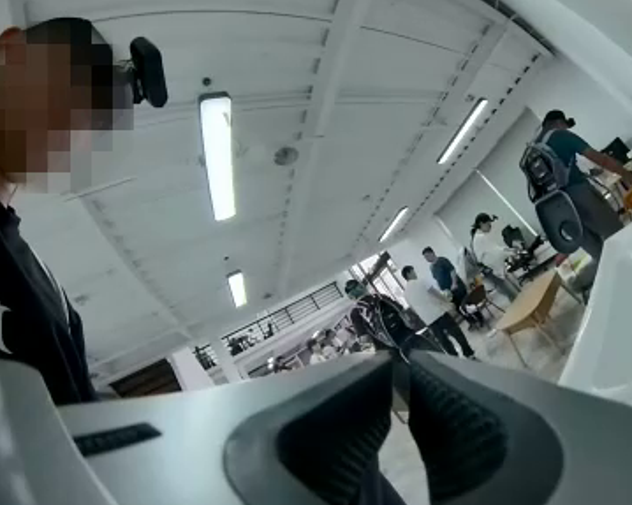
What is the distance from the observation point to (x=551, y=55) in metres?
2.540

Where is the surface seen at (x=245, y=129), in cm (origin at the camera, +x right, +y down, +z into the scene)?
(-67.1, -107.6, 228.7)

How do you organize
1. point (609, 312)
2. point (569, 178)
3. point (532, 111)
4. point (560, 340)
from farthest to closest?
point (532, 111), point (560, 340), point (569, 178), point (609, 312)

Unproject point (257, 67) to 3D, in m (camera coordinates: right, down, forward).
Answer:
(-0.519, -1.385, 1.815)

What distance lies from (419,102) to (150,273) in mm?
4118

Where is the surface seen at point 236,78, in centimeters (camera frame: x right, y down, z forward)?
(-67.0, -128.8, 182.5)

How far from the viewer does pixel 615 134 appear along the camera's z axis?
214.6 centimetres

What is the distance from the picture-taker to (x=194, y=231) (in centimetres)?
316.0

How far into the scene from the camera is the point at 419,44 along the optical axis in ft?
6.944

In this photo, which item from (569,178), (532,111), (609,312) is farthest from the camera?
(532,111)

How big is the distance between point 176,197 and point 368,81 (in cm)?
224.4

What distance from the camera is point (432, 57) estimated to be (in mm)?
2315

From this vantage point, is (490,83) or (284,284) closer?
(490,83)

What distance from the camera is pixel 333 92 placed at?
2.092 meters

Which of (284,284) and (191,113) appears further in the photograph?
(284,284)

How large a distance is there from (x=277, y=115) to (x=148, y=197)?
4.648ft

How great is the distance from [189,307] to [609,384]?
5.137 metres

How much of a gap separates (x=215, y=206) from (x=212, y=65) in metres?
1.162

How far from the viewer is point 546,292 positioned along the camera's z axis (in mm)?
1857

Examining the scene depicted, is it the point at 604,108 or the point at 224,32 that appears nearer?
the point at 224,32

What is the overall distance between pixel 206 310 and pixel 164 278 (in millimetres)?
1599

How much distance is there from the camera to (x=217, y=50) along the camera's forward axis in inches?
61.76

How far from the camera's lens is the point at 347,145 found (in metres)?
3.134
